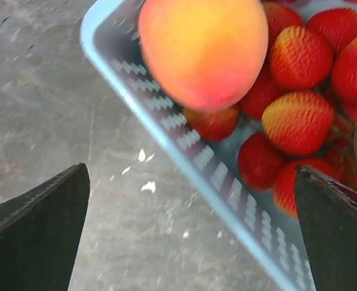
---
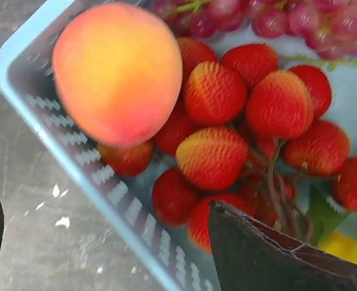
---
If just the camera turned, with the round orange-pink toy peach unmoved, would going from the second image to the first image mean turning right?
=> No.
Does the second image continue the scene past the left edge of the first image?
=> No.
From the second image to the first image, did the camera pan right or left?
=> Left.
